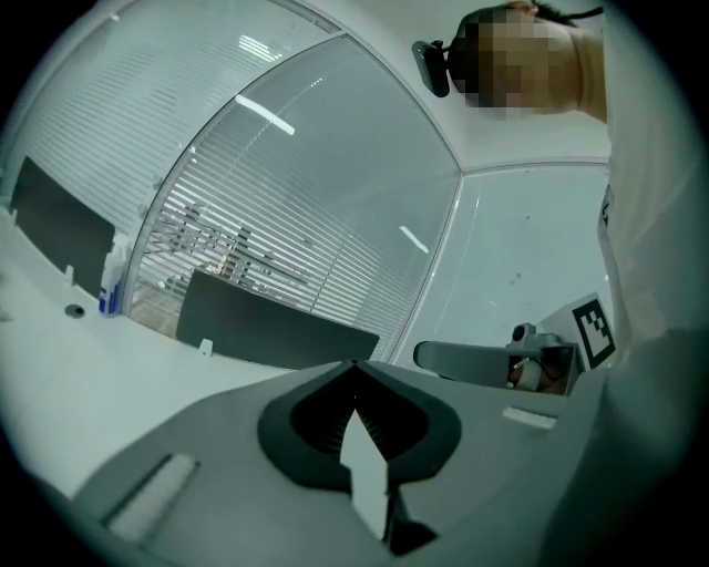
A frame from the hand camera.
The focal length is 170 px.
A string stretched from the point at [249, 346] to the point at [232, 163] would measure 59 cm.
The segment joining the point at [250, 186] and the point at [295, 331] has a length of 51 cm.
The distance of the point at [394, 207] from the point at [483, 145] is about 121 cm.
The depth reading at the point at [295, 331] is 57 cm.
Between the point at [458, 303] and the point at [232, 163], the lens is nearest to the point at [232, 163].
